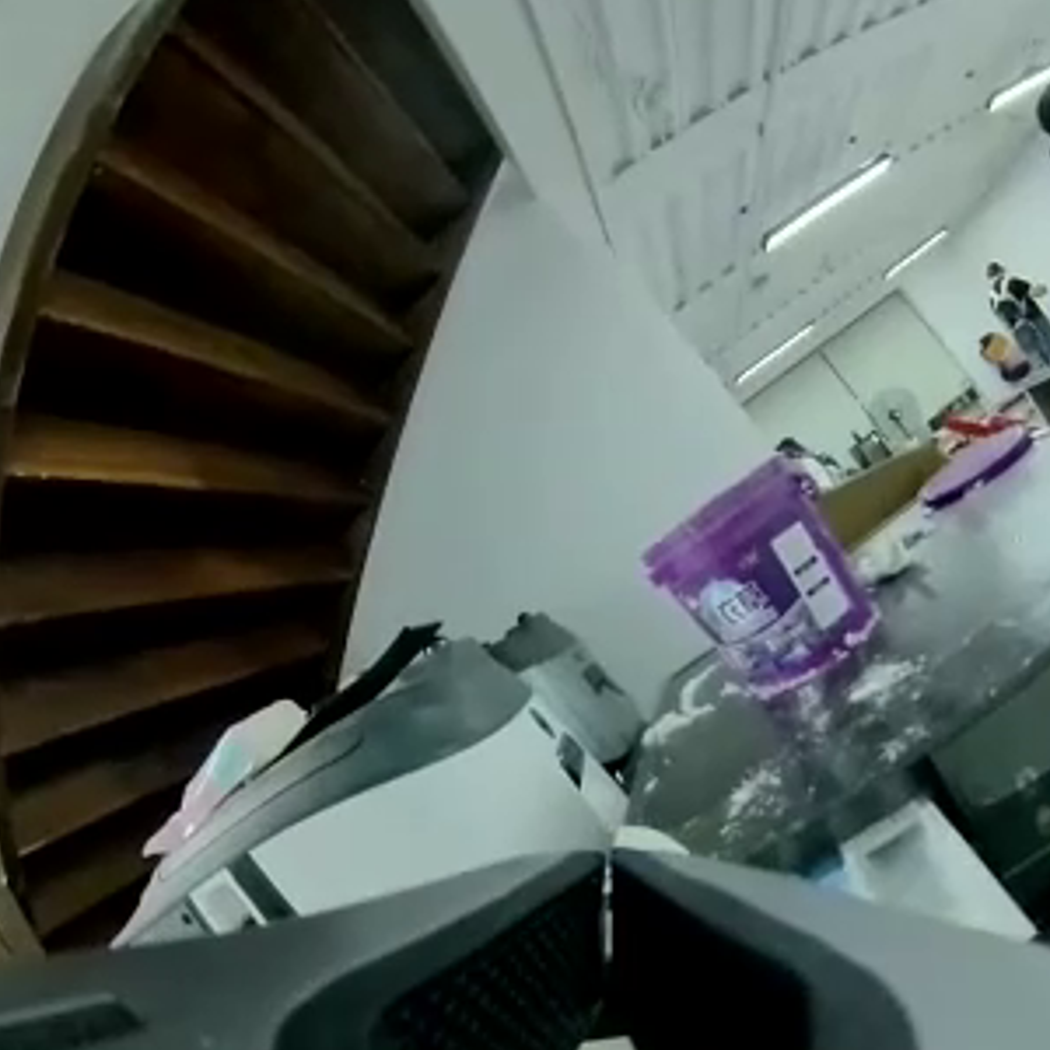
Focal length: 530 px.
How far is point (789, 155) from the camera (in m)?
2.636
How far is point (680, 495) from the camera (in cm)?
165.8
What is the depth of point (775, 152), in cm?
255.3
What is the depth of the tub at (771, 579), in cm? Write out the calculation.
Real size ~ 13.1 cm
Edges: (707, 633), (833, 539)
Size in the image = sqrt((833 - 707)**2 + (633 - 539)**2) = 157 px
Distance from the camera = focal length * real size / size in the image = 530 * 13.1 / 157 = 44.2 cm
